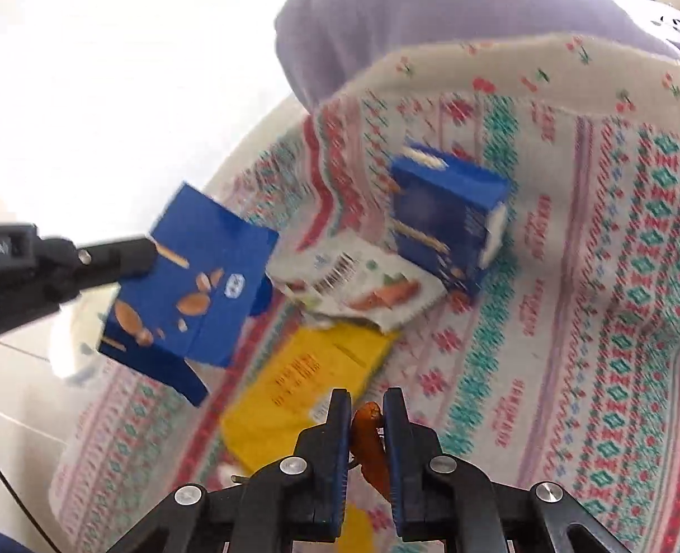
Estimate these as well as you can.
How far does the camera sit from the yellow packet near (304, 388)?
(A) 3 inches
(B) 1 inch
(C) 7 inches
(C)
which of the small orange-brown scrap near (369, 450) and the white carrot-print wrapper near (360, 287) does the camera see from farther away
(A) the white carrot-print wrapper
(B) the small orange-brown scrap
(A)
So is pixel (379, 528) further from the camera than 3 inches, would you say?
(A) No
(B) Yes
(B)
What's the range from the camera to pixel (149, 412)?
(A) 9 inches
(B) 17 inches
(A)
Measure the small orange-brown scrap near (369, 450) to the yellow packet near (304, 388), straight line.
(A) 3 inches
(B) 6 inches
(A)
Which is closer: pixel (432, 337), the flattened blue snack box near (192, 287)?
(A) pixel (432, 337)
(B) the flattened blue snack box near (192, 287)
(B)
